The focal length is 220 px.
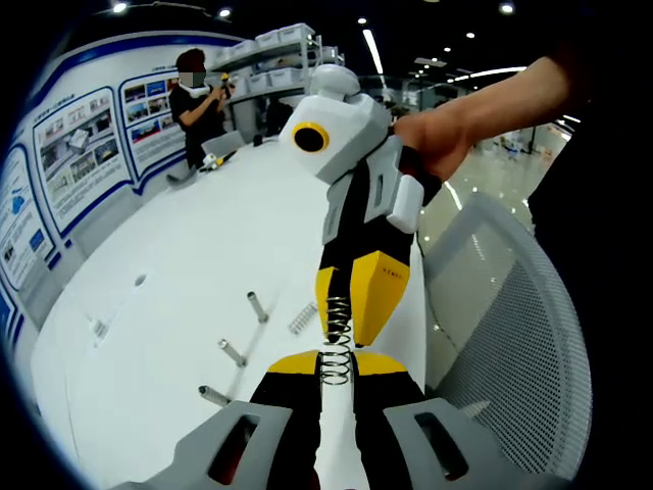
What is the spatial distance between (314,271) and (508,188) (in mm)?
3773

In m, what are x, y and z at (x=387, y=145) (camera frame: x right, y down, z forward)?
(0.038, -0.070, 0.131)

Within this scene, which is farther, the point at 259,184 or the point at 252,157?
the point at 252,157

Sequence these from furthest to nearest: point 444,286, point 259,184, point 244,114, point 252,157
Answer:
point 244,114 > point 252,157 > point 259,184 > point 444,286

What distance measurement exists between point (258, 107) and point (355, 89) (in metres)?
3.519

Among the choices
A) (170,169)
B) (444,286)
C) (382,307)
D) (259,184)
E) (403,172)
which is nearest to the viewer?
(382,307)

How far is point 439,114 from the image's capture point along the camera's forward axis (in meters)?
0.147

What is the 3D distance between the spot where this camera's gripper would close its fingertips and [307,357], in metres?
0.025

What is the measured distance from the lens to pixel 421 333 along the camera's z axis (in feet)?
0.857

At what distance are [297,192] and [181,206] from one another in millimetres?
458

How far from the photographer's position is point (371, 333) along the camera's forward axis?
0.104m

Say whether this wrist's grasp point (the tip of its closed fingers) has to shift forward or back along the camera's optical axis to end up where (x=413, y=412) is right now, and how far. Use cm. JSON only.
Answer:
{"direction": "back", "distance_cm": 6.7}

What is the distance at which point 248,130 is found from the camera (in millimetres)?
2754

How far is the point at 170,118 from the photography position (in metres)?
1.550

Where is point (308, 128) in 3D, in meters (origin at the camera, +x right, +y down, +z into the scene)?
(-0.015, -0.082, 0.130)

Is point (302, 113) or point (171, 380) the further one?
point (171, 380)

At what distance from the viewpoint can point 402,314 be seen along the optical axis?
287 mm

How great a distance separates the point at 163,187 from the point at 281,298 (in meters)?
2.376

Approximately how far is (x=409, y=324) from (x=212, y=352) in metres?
0.281

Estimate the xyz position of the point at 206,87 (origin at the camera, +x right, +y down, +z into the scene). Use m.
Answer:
(-0.880, -1.148, 1.010)

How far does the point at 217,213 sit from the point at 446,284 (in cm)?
60.0

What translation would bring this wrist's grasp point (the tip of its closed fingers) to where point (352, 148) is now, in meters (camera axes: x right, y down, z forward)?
(0.012, -0.130, 0.025)

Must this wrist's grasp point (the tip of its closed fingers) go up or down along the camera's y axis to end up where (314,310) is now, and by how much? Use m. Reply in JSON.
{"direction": "down", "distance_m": 0.029}

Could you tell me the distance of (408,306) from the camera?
29.7 cm

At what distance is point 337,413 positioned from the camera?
189mm

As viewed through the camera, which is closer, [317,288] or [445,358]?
[317,288]

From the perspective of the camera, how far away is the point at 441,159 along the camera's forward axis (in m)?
0.168
